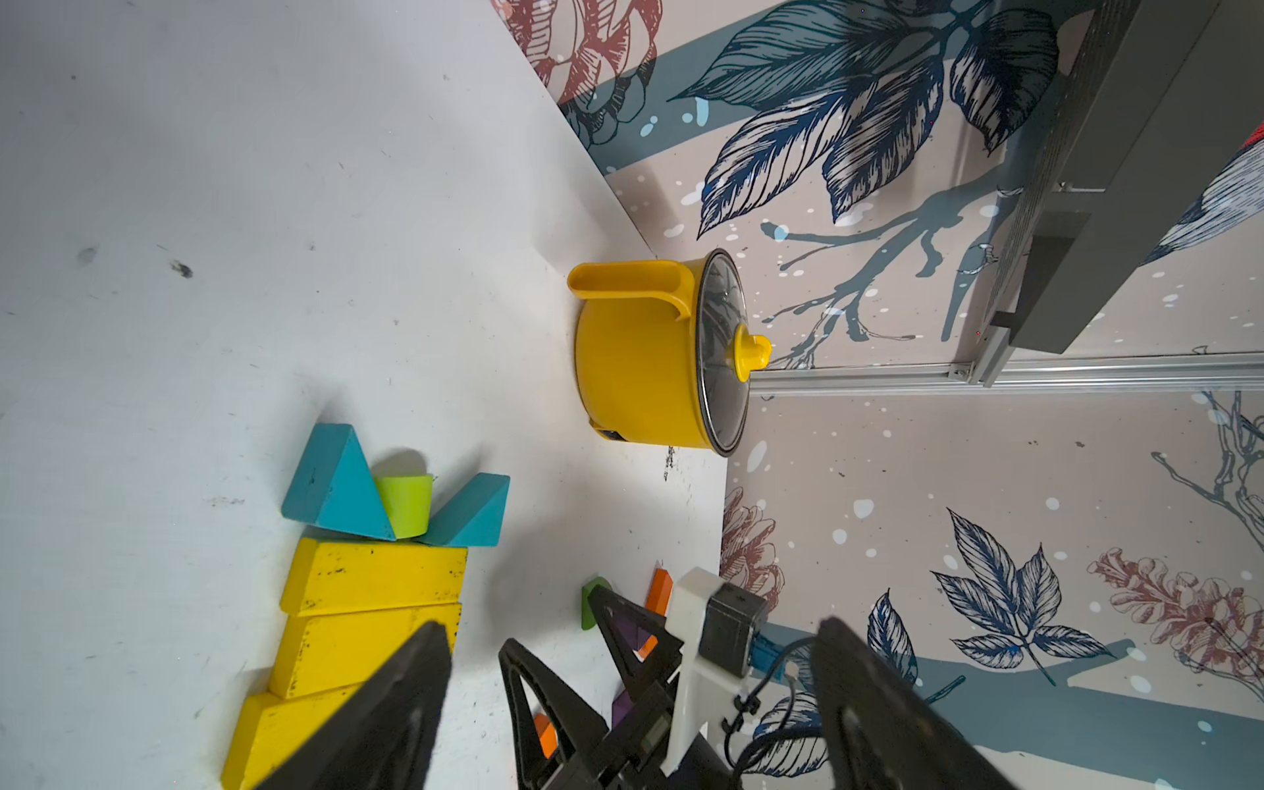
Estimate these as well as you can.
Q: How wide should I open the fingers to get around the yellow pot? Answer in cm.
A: 17.0 cm.
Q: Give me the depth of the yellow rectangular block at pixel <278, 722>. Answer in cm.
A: 18.2 cm.
